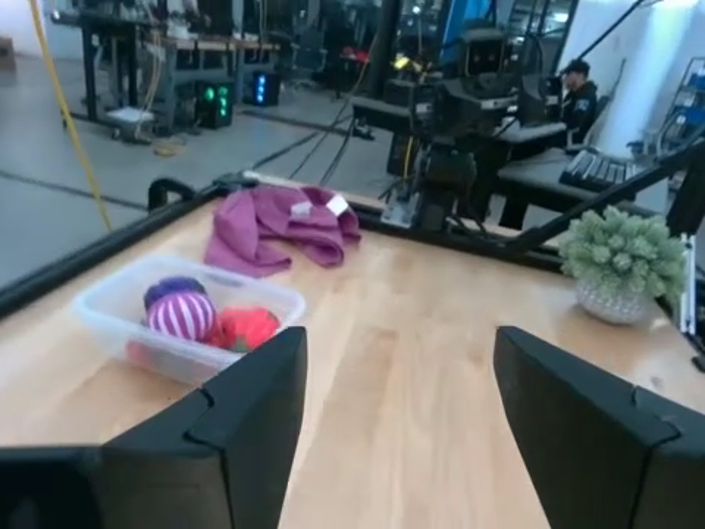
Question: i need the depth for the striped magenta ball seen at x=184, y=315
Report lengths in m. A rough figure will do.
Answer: 0.38 meters.

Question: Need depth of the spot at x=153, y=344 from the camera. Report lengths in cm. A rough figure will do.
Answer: 36 centimeters.

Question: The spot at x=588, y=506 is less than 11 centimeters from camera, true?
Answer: Yes.

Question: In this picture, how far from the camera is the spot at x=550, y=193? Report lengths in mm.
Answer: 1046 millimeters.

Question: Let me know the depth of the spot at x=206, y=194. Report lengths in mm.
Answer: 774 millimeters.

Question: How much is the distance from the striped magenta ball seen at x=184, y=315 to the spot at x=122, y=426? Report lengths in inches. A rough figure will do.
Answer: 4 inches.

